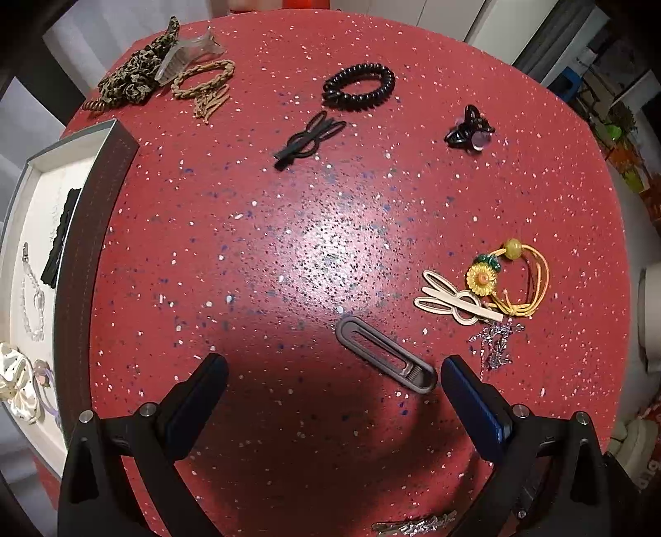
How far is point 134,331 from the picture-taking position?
0.118m

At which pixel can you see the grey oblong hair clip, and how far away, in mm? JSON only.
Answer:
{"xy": [383, 359], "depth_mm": 124}

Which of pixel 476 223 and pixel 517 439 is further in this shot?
pixel 476 223

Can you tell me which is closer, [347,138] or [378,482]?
[378,482]

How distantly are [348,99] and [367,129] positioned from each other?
0.083ft

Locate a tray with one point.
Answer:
(83, 231)

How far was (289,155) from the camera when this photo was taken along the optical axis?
0.439 feet

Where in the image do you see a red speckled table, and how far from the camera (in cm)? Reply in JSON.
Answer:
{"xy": [330, 247], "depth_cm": 13.2}

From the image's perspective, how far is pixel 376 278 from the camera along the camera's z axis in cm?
13.1

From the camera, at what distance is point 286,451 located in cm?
11.5

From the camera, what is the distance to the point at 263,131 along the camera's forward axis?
14.1 cm

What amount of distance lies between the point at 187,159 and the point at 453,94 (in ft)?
0.716

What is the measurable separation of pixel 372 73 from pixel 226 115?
0.116 meters

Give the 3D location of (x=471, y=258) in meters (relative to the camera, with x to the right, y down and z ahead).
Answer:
(0.083, -0.015, 0.137)

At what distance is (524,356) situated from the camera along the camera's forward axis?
0.131m

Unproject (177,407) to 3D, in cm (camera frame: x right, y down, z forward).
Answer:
(-5.1, 4.1, 6.6)

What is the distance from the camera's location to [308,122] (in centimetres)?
14.1

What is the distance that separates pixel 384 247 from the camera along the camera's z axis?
0.134m

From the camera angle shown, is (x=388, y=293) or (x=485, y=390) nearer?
(x=485, y=390)

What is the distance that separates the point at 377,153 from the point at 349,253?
0.223ft
